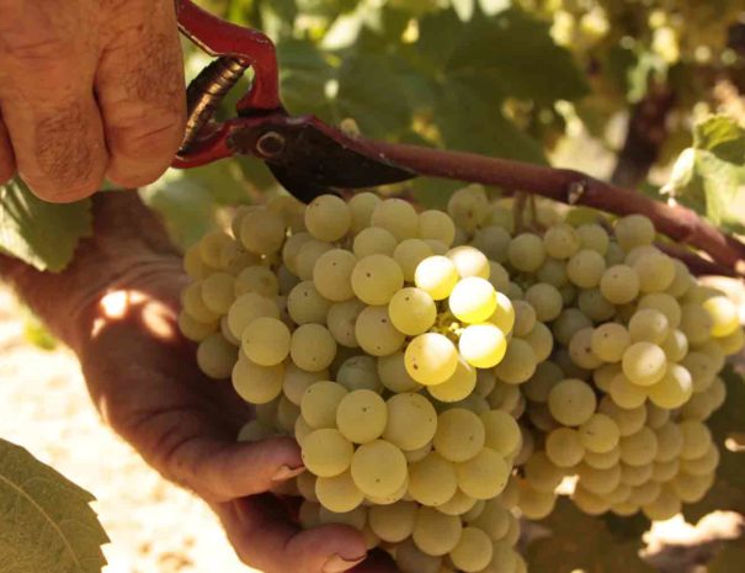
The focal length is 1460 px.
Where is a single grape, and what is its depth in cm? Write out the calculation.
Position in the image: (410, 422)
Edge pixels: (409, 393), (411, 450)
Size in pixels = sqrt((411 - 409)**2 + (450 - 393)**2) = 57 px
Physical size ~ 1.5 cm
Depth = focal length * physical size / size in pixels = 1460 * 1.5 / 57 = 38.4 cm
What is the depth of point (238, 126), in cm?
43.9
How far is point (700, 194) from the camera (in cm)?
53.0
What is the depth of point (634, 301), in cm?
45.6
